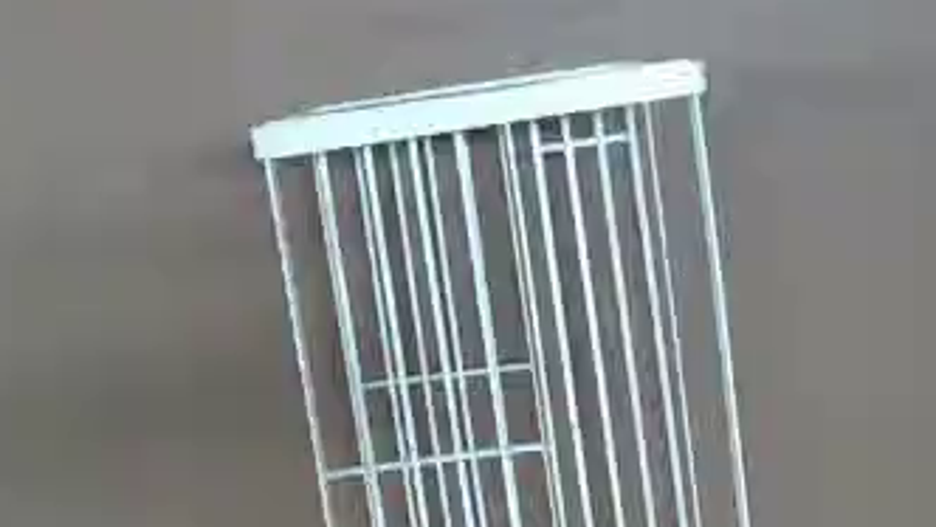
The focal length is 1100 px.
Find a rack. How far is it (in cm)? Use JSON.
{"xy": [503, 449], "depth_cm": 53.2}
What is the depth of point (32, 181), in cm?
60.3
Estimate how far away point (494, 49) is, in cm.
59.6
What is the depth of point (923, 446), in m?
0.619
